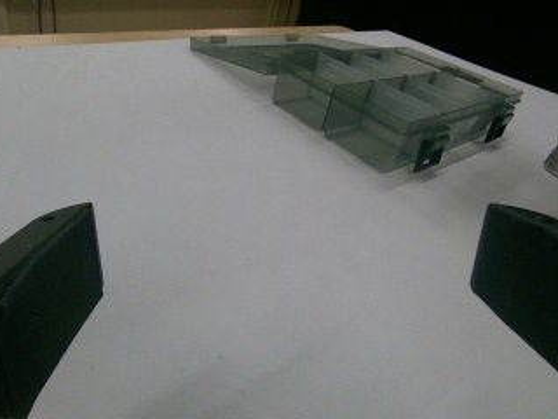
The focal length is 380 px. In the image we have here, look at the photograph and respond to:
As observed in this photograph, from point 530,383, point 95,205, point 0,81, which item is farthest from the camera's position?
point 0,81

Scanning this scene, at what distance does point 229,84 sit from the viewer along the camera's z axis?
0.352 metres

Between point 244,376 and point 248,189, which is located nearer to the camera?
point 244,376

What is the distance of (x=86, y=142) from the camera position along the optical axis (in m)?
0.230

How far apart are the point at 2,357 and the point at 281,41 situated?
507mm

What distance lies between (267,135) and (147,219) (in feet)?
0.425

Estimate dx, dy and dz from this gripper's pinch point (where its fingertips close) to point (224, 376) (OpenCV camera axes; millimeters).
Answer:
(-20, 58, 24)

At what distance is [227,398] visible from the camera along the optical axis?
0.130m

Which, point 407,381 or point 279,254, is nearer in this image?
point 407,381

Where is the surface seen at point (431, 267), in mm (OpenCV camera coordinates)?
(81, 31, 209)

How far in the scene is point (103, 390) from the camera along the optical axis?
12.2cm

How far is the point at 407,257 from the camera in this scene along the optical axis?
21.1cm

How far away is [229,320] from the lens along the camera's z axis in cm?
15.4

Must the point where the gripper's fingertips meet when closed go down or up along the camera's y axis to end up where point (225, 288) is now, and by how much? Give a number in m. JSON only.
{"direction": "down", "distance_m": 0.033}

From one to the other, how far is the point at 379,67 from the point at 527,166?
0.154 metres

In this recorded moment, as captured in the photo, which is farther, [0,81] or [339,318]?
[0,81]

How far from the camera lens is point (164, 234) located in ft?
0.604

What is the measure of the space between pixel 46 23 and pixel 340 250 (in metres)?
1.510

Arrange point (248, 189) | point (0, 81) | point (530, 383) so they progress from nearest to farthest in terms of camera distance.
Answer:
point (530, 383), point (248, 189), point (0, 81)

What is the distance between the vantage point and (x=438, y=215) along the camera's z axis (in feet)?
0.824

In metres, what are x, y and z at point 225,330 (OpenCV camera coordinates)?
(-0.022, 0.049, 0.150)

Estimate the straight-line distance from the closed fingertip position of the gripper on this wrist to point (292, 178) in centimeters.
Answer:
13.8

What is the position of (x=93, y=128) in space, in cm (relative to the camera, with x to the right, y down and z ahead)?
(-12.6, -5.5, 24.5)

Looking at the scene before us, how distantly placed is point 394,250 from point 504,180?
0.157 m

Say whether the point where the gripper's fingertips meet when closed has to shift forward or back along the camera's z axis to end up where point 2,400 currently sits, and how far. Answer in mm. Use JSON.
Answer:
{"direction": "back", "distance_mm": 56}

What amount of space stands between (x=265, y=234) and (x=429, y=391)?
0.100m

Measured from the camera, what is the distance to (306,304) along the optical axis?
0.170 metres
